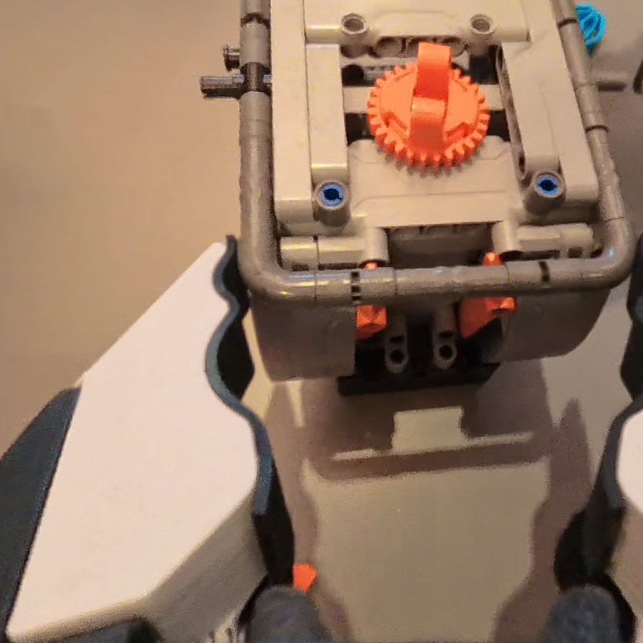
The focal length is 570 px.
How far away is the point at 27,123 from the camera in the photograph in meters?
0.26

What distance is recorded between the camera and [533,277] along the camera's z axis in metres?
0.12

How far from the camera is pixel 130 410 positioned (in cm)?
9.1

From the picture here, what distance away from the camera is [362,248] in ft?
0.41

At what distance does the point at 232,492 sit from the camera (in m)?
0.08

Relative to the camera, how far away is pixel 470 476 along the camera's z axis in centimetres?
20.1

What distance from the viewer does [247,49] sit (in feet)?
0.46

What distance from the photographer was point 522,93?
0.13 meters
